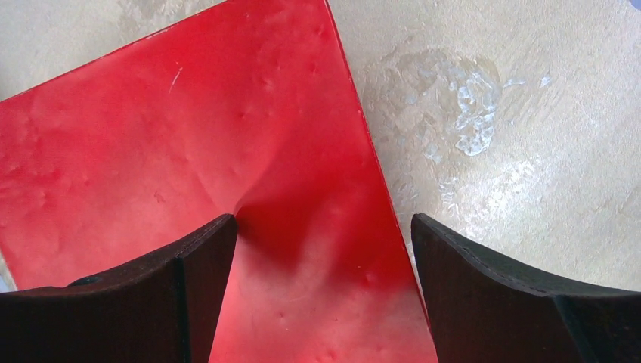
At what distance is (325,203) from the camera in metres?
0.145

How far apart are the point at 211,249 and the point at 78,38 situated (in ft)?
0.709

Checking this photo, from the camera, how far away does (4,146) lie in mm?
161

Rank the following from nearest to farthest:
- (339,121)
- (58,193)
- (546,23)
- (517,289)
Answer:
(517,289) → (339,121) → (58,193) → (546,23)

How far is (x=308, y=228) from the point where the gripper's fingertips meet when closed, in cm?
0.7

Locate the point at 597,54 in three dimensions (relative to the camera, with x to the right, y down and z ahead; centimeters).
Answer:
(15.3, -7.5, 18.3)

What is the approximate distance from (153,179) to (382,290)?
118mm

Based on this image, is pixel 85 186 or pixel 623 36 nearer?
pixel 85 186

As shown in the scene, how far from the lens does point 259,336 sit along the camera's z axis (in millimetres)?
158

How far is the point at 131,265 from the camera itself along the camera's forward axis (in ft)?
0.295

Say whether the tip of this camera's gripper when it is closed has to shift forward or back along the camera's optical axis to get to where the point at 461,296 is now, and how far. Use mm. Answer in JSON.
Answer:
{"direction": "back", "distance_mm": 54}

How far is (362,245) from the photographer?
0.146m

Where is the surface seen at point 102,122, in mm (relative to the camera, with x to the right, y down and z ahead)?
(-106, -31, 153)

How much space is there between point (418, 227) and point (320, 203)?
4.3 centimetres

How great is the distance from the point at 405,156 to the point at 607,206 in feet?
0.396

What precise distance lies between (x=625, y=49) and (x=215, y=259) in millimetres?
239

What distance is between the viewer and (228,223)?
137mm

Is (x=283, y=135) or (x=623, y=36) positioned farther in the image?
(x=623, y=36)

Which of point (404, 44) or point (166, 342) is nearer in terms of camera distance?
point (166, 342)

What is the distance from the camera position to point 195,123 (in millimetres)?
148

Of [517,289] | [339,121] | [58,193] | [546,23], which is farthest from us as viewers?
[546,23]

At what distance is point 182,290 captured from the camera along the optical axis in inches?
3.69

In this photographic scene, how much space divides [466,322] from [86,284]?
0.316 feet

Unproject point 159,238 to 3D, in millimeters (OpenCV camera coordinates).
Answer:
(-81, 25, 158)

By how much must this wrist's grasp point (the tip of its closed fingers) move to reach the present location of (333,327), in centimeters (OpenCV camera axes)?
(0.5, 5.0, 0.3)

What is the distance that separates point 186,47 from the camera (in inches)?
5.60

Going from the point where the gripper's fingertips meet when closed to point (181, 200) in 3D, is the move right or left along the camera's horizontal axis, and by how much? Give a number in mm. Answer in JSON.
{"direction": "left", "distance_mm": 67}
